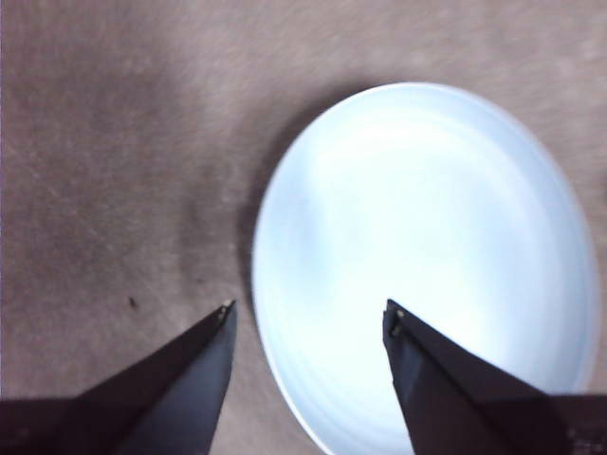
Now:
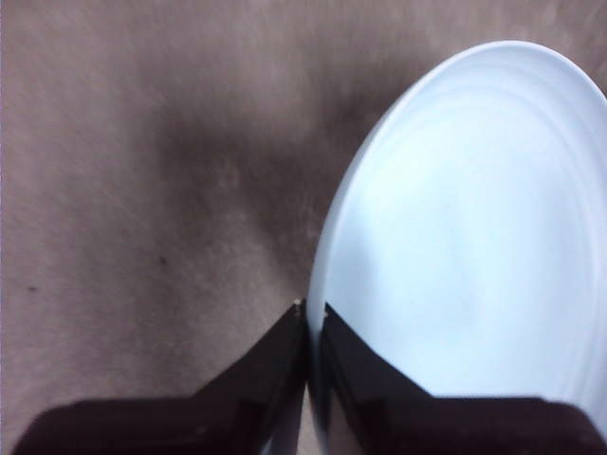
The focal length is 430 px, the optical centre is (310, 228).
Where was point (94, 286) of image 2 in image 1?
[13, 326]
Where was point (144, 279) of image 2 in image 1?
[94, 318]
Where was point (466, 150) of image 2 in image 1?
out of view
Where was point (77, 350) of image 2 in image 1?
out of view
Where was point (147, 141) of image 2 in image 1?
[115, 112]
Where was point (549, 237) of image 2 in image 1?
out of view
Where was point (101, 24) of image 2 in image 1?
out of view
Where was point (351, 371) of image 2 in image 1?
on the gripper
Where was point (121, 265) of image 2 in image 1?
[59, 296]
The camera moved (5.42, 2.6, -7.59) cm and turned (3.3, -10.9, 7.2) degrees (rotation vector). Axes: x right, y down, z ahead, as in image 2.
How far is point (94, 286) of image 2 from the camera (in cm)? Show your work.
In image 1: (13, 326)
Lens distortion: small
Corrected for the turn = (13, 326) rotated by (-3.3, 10.9, -7.2) degrees = (131, 370)
Shift in y = 370 - 286 = 84 px
Pixels from centre = 370 - 228 = 142 px
Depth = (focal length * move down - pixels from centre * move ahead) / shift = (430 * 2.6 - 142 * (-7.59)) / 84 = (1118 - (-1077.78)) / 84 = 2195.78 / 84 = 26.1 cm
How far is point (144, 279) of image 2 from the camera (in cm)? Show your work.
In image 1: (94, 318)
Lens distortion: small
Corrected for the turn = (94, 318) rotated by (-3.3, 10.9, -7.2) degrees = (199, 357)
Shift in y = 357 - 279 = 78 px
Pixels from centre = 357 - 228 = 129 px
Depth = (focal length * move down - pixels from centre * move ahead) / shift = (430 * 2.6 - 129 * (-7.59)) / 78 = (1118 - (-979.11)) / 78 = 2097.11 / 78 = 26.9 cm
